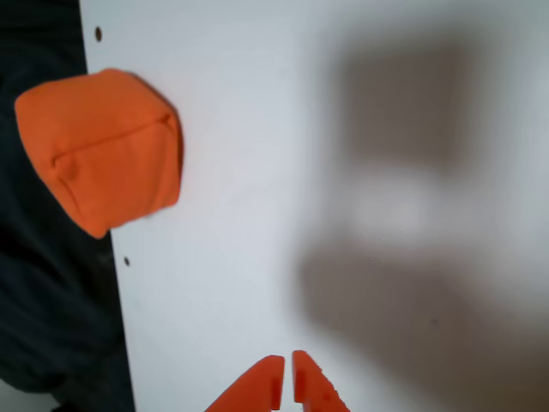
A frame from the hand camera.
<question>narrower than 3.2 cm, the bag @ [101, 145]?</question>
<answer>no</answer>
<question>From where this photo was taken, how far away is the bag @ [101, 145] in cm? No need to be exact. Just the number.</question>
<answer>13</answer>
